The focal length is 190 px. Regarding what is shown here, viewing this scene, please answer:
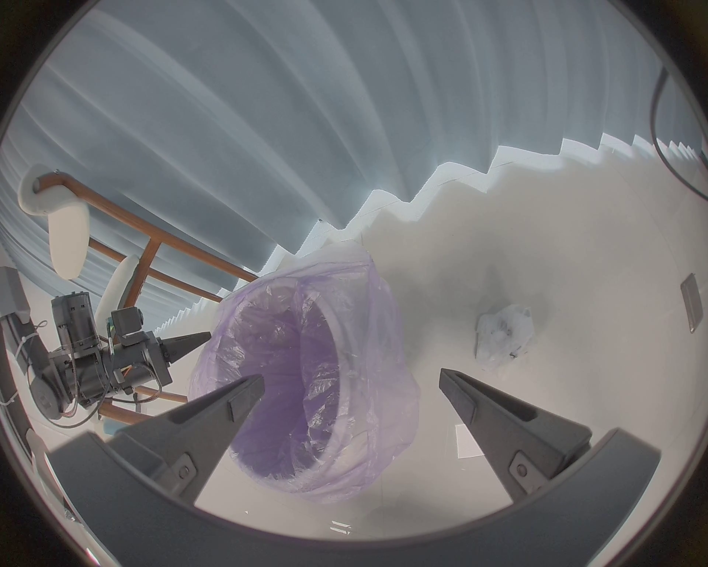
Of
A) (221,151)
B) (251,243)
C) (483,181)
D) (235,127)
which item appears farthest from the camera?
(251,243)

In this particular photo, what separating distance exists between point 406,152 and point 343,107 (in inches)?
6.29

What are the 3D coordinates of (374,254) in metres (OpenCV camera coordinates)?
(0.054, -0.075, 0.483)

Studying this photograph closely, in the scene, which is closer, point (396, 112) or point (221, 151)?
point (396, 112)

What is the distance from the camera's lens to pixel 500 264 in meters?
0.319

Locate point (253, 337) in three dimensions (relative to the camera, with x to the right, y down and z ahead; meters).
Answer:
(-0.137, 0.073, 0.239)

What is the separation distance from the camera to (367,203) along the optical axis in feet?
1.852

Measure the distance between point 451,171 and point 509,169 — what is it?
16.3 centimetres

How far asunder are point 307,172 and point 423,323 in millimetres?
390

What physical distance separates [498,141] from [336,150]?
42.8cm

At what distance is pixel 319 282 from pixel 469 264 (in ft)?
1.067

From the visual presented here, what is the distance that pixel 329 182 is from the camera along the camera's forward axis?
42.0 centimetres

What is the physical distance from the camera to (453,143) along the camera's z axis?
0.375m

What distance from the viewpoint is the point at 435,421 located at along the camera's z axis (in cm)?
27.1

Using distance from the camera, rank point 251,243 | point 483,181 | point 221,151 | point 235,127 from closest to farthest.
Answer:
point 235,127, point 221,151, point 483,181, point 251,243

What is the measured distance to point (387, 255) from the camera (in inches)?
18.27

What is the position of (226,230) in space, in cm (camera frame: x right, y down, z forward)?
(-41.4, -17.2, 54.5)

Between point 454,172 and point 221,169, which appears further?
point 454,172

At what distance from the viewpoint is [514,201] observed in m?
0.344

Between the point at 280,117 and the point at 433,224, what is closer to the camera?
the point at 280,117

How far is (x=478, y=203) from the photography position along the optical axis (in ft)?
1.282

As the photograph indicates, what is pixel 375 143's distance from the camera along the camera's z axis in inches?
12.90

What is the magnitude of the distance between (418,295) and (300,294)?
0.278 metres
